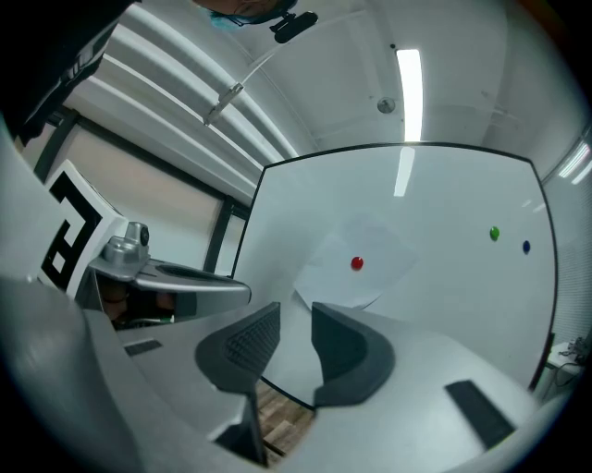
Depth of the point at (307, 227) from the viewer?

Approximately 442 millimeters

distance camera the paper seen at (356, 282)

Approximately 320 millimeters

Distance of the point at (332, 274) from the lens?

Approximately 357 millimeters

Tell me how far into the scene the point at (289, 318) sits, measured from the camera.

Approximately 377 millimeters

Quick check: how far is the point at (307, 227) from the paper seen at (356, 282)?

Approximately 218 millimeters

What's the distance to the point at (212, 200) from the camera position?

Approximately 1277 millimeters

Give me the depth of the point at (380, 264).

Approximately 302 millimeters

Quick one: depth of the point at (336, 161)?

Approximately 462 millimeters

